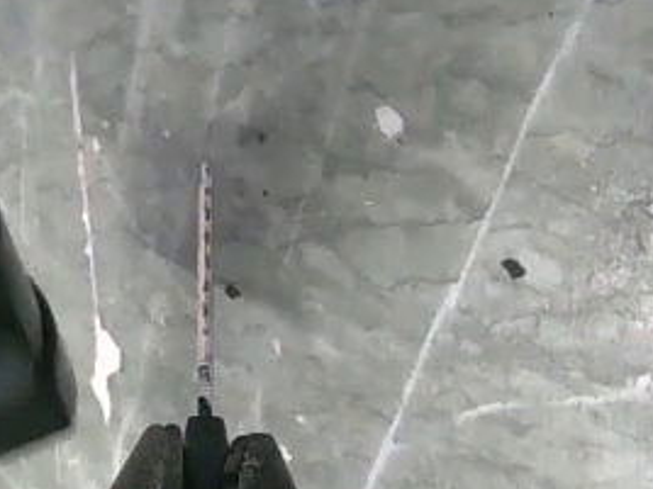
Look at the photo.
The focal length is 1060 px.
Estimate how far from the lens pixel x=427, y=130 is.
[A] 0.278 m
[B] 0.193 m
B
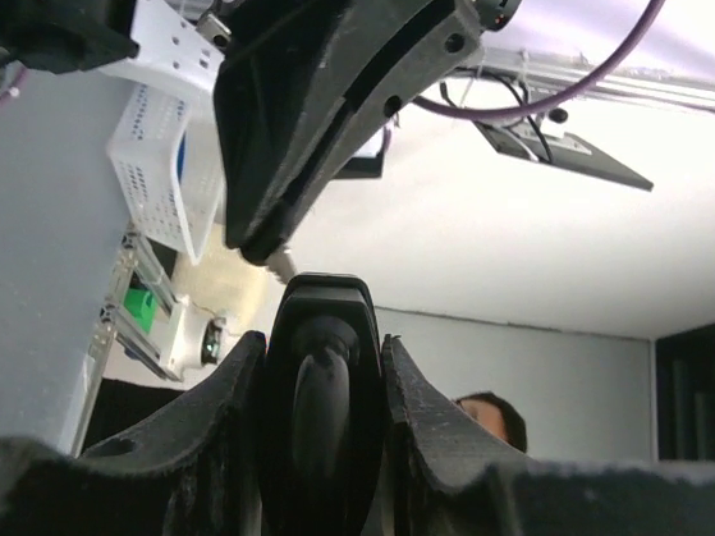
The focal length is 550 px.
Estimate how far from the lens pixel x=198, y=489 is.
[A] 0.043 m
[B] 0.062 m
B
